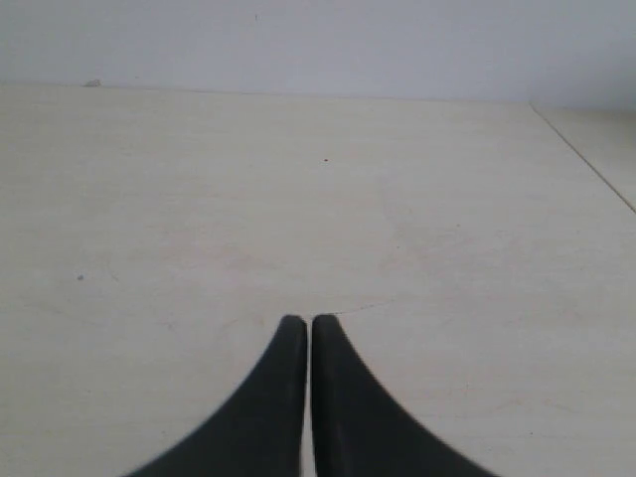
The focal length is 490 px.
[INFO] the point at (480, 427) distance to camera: 277 mm
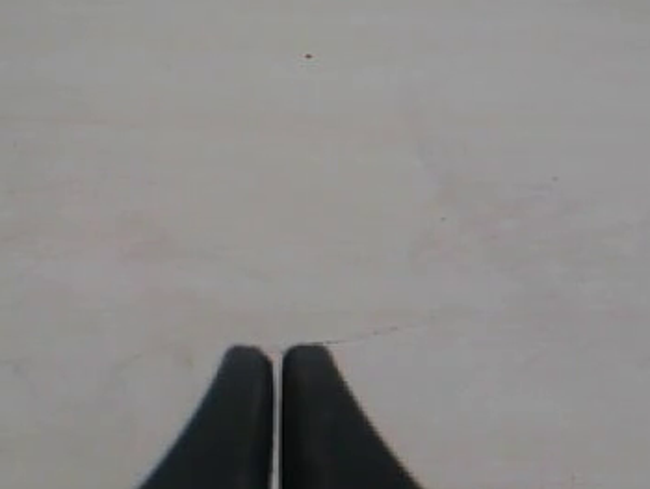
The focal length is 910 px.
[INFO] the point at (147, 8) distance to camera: 531 mm
